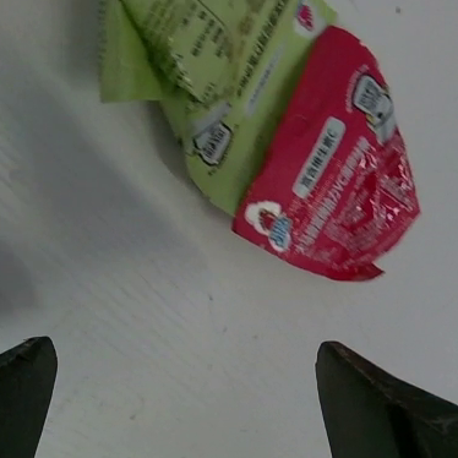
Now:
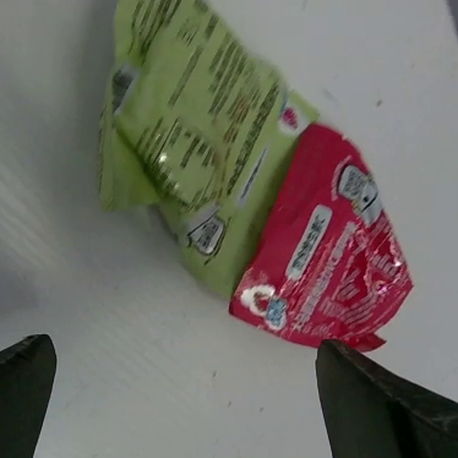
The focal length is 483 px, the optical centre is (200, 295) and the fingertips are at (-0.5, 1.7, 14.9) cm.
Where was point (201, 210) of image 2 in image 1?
[211, 109]
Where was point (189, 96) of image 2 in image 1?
out of view
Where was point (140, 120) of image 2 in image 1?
out of view
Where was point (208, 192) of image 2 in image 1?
[220, 89]
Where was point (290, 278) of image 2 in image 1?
[297, 196]
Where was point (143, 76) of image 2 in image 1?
out of view
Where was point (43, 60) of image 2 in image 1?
out of view
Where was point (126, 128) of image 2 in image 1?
[132, 1]
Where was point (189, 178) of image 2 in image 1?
[201, 68]
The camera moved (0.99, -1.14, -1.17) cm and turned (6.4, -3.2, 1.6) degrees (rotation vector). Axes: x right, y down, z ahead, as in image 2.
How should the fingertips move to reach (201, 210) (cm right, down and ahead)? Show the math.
Same point in image 1: (211, 109)
Lens distortion: small
Corrected for the turn = (211, 109) rotated by (-6.4, 3.2, -1.6) degrees = (233, 168)
Parallax in y = 168 - 210 = -42 px
Pixels from centre = 168 - 295 = -127 px
Depth = (focal length · move down - pixels from centre · move ahead) / parallax = (483 · (-1.14) - (-127) · (-1.17)) / (-42) = (-550.62 - 148.59) / (-42) = -699.21 / (-42) = 16.6 cm
Right of the camera = (x - centre x) · depth / focal length = (201 - 200) · 16.6 / 483 = 0.0 cm
Down from the camera = (y - centre y) · depth / focal length = (210 - 295) · 16.6 / 483 = -2.9 cm
From the fingertips = (right, down, depth) - fingertips = (0.0, -2.9, 16.6) - (-0.5, 1.7, 14.9) = (0.5, -4.6, 1.7) cm
Between the fingers? no
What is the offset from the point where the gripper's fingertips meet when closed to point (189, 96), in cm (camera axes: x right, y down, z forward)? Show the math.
Same point in image 1: out of view, so can't triangulate
Estimated depth ≈ 14.6 cm
Right of the camera = (x - centre x) · depth / focal length = (189 - 200) · 14.6 / 483 = -0.3 cm
Down from the camera = (y - centre y) · depth / focal length = (96 - 295) · 14.6 / 483 = -6.0 cm
From the fingertips = (right, down, depth) - fingertips = (-0.3, -6.0, 14.6) - (-0.5, 1.7, 14.9) = (0.2, -7.7, -0.3) cm
Between the fingers? no
